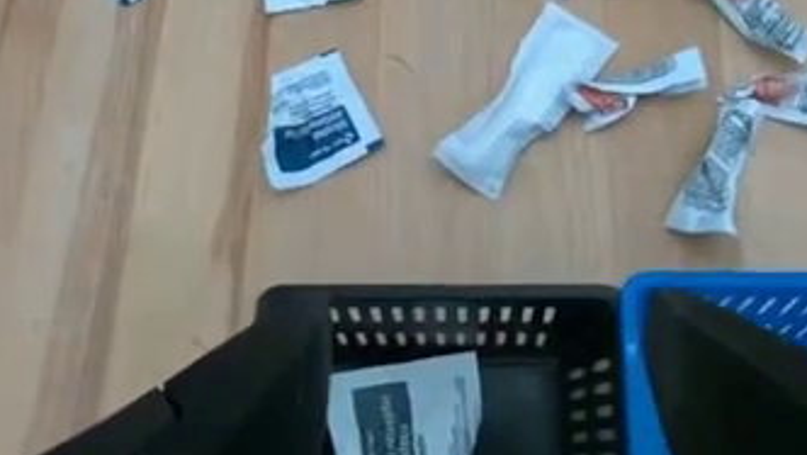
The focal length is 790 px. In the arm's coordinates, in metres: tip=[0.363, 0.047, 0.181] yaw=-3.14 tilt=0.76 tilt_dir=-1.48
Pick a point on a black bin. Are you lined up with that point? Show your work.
Black bin: pixel (477, 380)
Spot straight below the gripper: (479, 434)
Gap right in the picture ~ 0.000 m
Gap up in the picture ~ 0.018 m
Picture right, in the arm's axes = (cos(yaw), sin(yaw)) = (cos(-3.14), sin(-3.14)) = (-1.000, -0.002)
Picture up, in the arm's axes = (-sin(yaw), cos(yaw)) = (0.002, -1.000)
Move = gap right * picture right + gap up * picture up = 0.000 * (-1.000, -0.002) + 0.018 * (0.002, -1.000) = (0.000, -0.018) m
New position = tip + move = (0.363, 0.047) + (0.000, -0.018) = (0.363, 0.029) m
Distance to move = sqrt(0.000**2 + (-0.018)**2) = 0.018 m
Lined up (within 0.02 m)? 0.018 < 0.02, so yes
